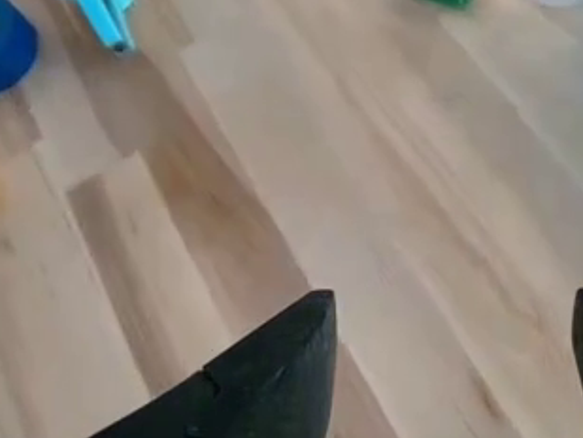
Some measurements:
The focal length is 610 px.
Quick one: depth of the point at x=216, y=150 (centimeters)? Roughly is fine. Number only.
34
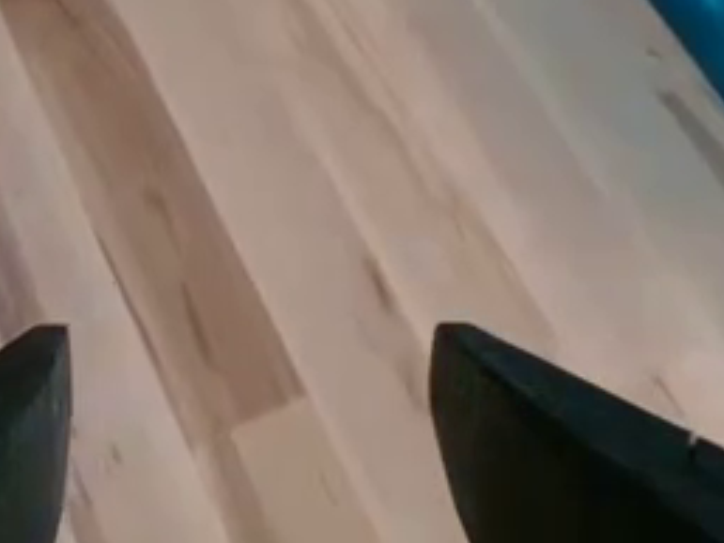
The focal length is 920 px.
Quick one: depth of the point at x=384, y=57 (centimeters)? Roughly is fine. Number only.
36
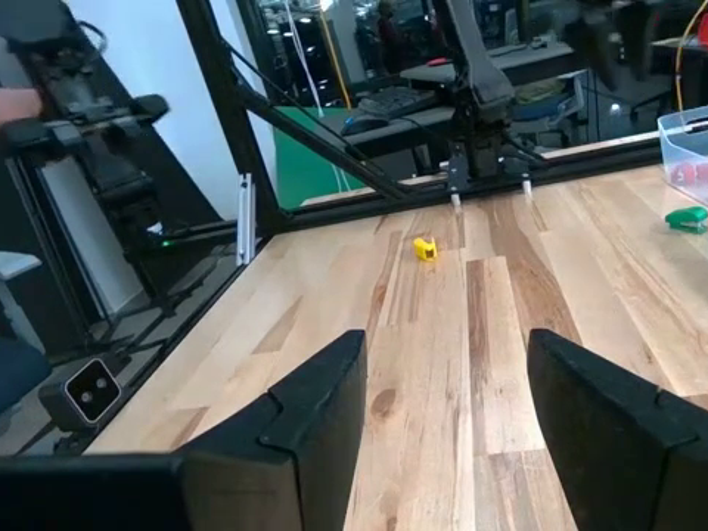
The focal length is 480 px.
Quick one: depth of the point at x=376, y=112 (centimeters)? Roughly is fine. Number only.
124
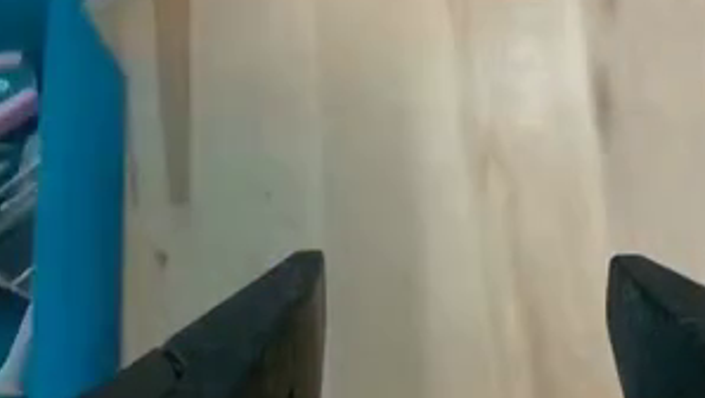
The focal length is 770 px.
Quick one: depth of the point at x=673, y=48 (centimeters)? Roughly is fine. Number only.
25
